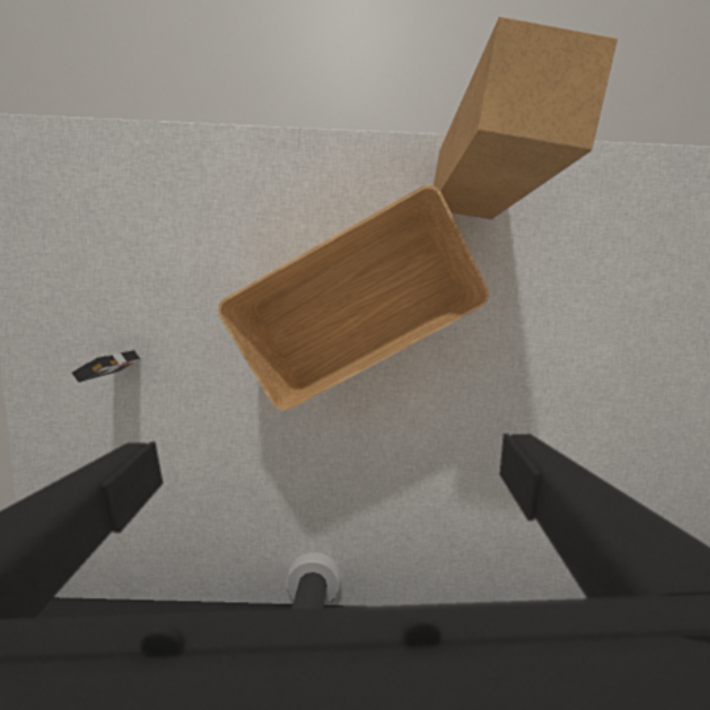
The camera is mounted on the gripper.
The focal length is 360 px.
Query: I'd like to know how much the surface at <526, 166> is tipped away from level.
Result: 90°
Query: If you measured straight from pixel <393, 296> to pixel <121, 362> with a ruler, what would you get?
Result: 407 mm
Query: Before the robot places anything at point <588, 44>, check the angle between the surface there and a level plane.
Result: 0°
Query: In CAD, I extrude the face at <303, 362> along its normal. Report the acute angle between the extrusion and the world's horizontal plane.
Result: 90°
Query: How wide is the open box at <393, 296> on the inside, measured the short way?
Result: 144 mm
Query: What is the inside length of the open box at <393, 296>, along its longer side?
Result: 282 mm
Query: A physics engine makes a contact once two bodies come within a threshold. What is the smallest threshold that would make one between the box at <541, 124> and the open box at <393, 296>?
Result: 16 mm
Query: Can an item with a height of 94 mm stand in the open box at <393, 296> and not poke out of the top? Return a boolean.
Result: True
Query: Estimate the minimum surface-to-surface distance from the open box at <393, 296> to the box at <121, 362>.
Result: 196 mm
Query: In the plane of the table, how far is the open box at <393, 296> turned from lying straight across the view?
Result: 29°
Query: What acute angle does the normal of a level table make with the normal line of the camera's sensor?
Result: 9°
